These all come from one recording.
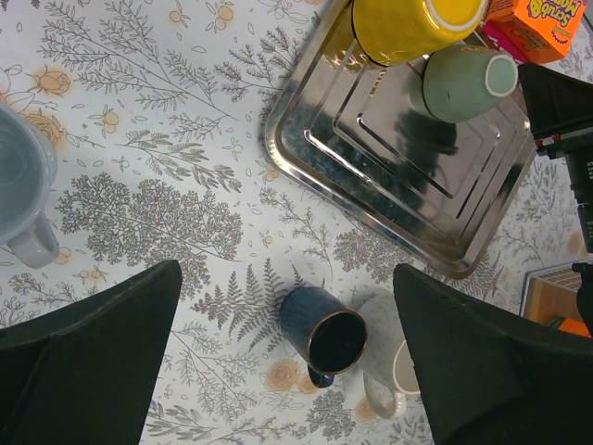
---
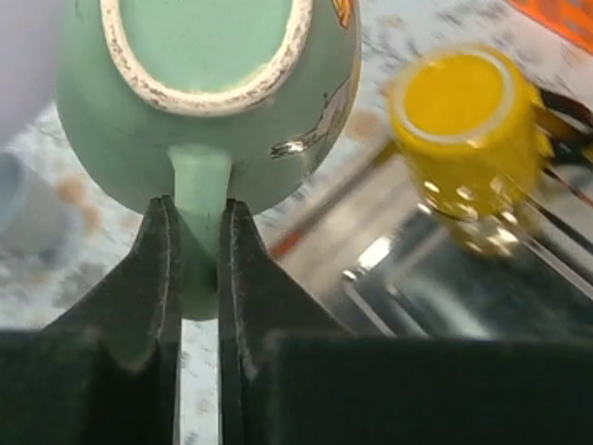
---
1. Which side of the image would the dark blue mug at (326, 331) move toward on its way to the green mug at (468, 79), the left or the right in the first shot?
Right.
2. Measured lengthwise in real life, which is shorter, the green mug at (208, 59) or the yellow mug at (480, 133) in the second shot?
The green mug.
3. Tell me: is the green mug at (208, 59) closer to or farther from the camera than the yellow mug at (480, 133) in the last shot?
Closer.
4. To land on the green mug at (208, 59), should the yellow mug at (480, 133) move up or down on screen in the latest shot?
Up.
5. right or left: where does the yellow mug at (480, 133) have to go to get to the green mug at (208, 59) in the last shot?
Left.
